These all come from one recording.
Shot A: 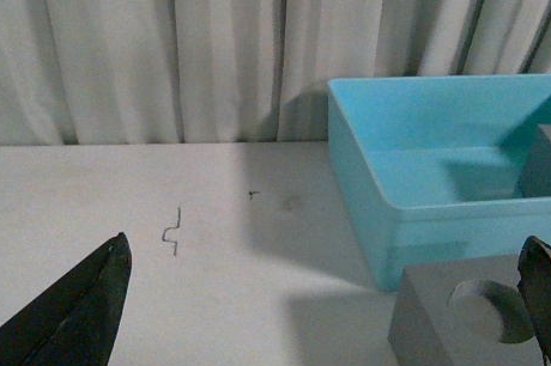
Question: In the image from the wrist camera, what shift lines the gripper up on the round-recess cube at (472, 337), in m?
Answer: right: 0.111 m and down: 0.174 m

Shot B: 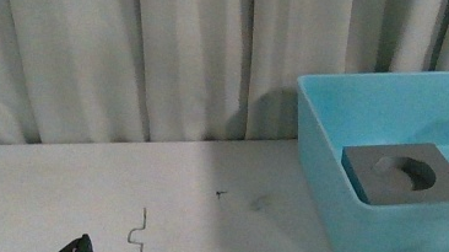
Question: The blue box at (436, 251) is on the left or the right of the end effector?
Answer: right

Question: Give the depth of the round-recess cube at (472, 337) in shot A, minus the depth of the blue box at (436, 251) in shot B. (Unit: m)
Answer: -0.102 m

